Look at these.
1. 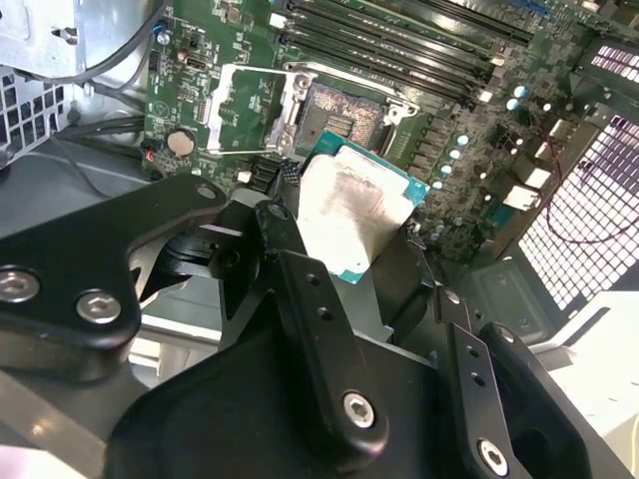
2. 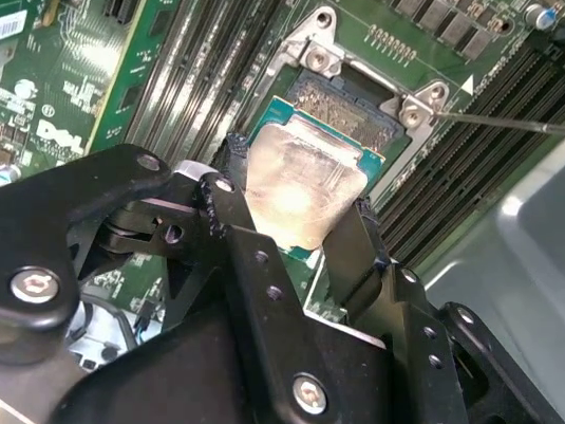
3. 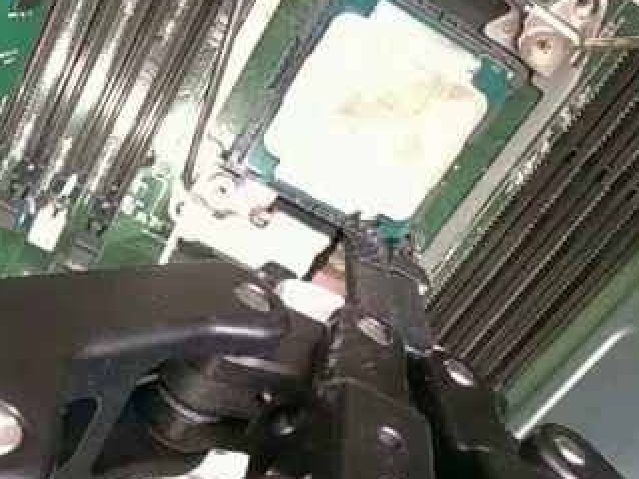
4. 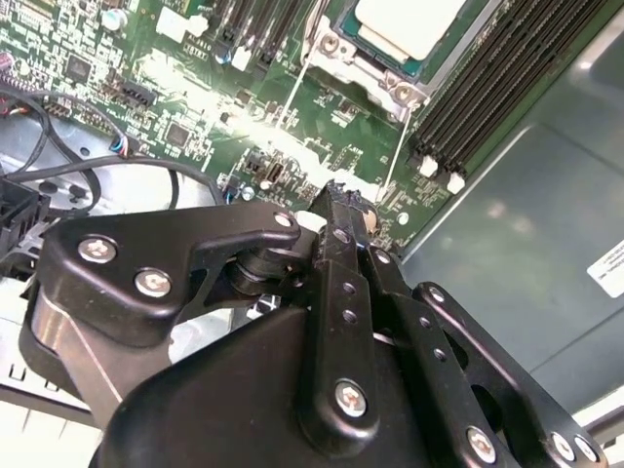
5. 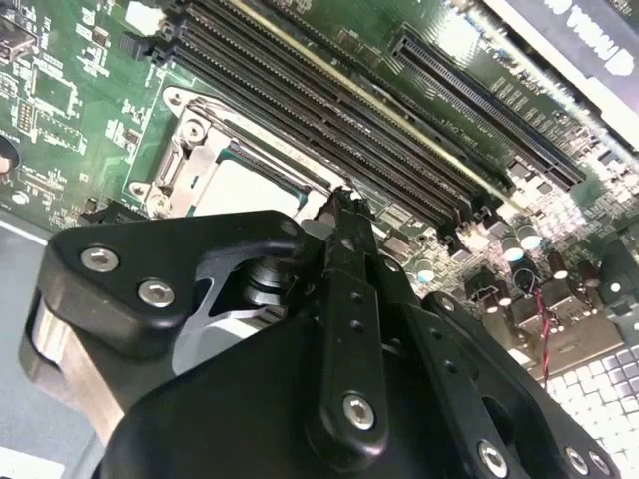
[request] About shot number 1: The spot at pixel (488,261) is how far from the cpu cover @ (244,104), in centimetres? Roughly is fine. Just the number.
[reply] 24
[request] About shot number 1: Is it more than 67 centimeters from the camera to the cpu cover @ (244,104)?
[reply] Nope
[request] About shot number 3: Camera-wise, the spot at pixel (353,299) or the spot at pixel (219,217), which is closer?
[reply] spot at pixel (353,299)
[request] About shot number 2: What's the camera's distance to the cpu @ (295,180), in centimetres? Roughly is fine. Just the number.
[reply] 14
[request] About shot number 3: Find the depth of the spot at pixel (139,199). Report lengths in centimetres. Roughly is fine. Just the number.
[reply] 21
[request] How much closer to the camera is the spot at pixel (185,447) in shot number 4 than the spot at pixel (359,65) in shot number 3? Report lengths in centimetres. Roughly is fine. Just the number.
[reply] 14
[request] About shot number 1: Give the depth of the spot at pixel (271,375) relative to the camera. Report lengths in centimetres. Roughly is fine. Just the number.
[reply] 7
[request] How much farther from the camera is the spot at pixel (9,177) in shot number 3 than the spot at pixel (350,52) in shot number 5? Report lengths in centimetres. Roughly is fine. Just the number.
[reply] 6
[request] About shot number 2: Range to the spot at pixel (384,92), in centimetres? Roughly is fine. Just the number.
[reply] 17
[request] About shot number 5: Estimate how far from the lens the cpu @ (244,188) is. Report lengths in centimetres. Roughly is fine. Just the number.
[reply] 17
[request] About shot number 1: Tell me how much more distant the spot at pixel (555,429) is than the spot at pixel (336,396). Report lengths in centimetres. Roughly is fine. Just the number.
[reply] 3
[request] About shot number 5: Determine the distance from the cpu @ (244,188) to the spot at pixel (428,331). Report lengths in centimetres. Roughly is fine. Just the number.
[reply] 11
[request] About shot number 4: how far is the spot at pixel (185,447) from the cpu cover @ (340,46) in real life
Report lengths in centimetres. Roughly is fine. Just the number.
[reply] 19
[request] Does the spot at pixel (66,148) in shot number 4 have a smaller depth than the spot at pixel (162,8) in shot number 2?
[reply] Nope
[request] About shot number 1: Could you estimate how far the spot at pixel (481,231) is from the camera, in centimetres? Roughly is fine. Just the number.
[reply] 34
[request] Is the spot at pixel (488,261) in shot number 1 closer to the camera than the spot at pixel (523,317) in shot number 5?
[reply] Nope
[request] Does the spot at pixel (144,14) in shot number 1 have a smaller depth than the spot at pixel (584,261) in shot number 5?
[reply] Nope
